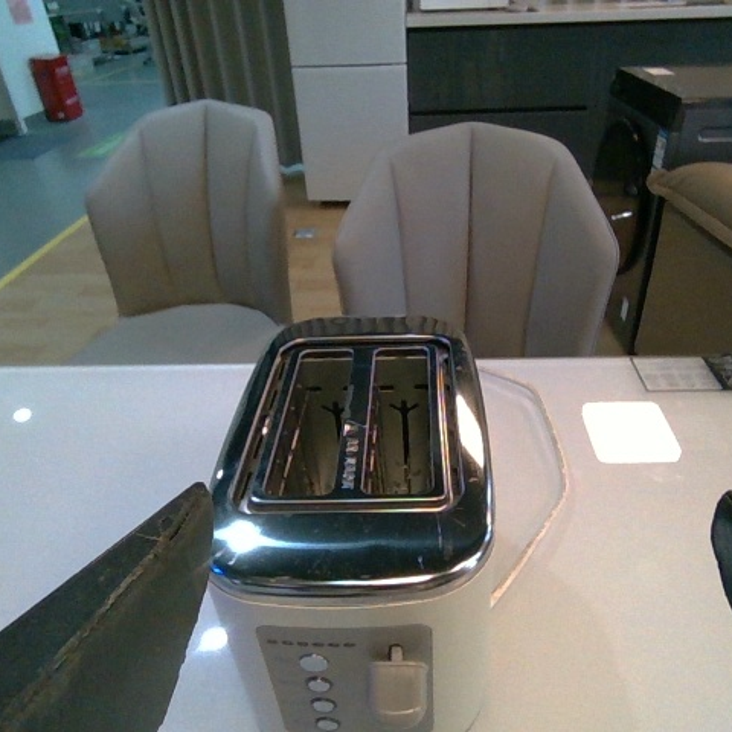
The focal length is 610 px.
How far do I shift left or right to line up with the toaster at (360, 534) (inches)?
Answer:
left: 1.3
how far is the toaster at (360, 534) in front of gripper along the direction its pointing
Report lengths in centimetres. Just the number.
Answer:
13.6
